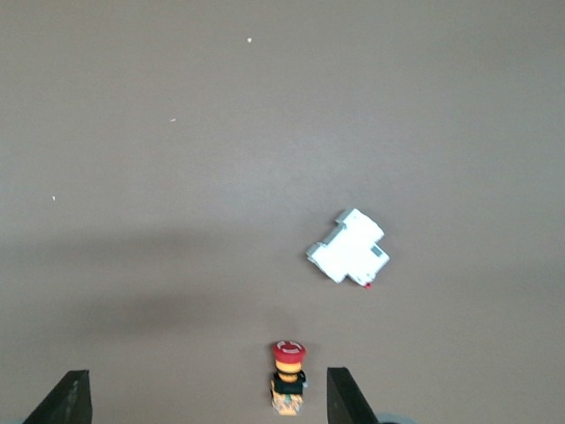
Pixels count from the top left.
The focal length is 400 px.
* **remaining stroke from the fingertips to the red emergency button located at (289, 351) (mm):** 278
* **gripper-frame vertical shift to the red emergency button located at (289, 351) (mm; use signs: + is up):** -112
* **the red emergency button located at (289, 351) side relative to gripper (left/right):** right
